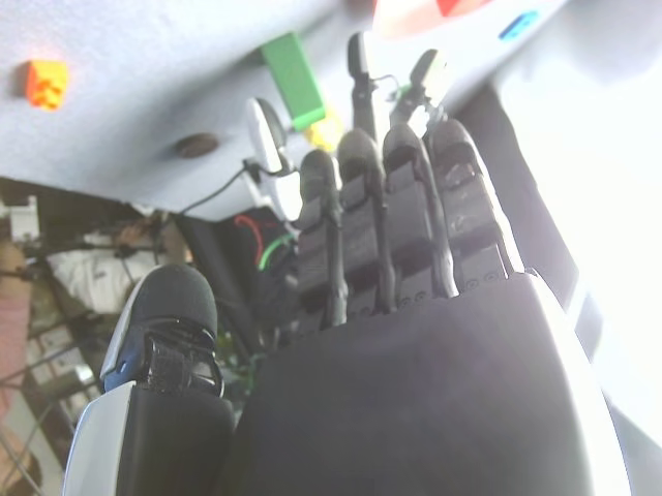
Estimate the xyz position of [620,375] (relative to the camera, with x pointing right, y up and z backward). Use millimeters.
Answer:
(513, -216, -649)

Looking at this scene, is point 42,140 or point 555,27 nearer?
point 42,140

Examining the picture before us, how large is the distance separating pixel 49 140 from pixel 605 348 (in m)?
0.87

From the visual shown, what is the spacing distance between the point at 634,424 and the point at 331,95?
2.611ft

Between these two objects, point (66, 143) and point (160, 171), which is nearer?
point (66, 143)

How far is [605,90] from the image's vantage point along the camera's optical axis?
1.436ft

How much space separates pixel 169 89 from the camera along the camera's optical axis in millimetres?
255

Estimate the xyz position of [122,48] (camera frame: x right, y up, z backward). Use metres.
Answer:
(-0.137, 0.128, -0.198)

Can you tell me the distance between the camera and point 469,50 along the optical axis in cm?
41.8

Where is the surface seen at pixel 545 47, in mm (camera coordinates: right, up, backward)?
(261, 296, -459)

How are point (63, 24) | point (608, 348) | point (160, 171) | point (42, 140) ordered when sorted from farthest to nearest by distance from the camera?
point (608, 348), point (160, 171), point (42, 140), point (63, 24)

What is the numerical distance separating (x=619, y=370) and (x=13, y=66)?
2.936 feet

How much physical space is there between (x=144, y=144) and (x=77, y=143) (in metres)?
0.06

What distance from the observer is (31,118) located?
219 mm

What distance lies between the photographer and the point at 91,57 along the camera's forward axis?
19.5 cm

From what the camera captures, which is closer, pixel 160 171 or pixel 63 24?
pixel 63 24

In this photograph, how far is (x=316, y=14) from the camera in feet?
0.80

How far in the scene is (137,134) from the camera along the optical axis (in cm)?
29.7

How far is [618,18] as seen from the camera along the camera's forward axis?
370 millimetres

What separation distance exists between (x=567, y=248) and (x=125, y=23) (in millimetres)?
720

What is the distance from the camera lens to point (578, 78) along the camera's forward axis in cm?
45.3

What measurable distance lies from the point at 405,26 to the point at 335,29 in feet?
0.19

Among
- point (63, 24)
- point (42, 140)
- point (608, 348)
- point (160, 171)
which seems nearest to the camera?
point (63, 24)
